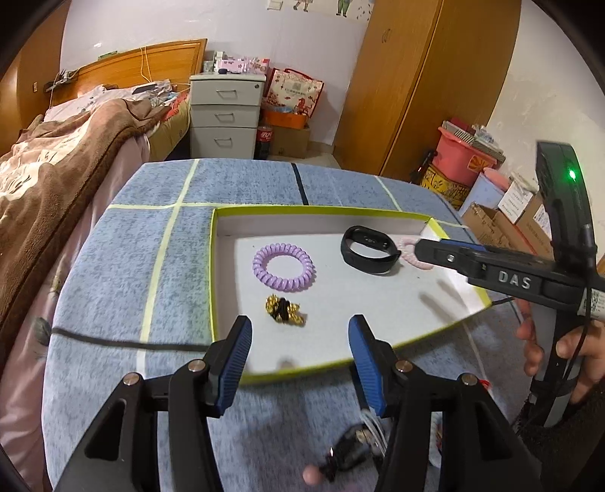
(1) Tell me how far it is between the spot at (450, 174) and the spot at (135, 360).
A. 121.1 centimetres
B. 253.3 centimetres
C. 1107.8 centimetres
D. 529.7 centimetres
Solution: A
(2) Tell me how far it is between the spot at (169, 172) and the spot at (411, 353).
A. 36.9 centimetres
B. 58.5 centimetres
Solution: A
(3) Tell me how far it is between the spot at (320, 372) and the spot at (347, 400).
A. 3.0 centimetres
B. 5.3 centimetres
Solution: A
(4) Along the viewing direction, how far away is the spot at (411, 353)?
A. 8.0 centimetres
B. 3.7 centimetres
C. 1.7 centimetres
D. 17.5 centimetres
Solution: D
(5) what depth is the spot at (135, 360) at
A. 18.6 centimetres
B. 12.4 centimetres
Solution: B
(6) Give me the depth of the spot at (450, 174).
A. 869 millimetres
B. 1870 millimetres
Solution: A
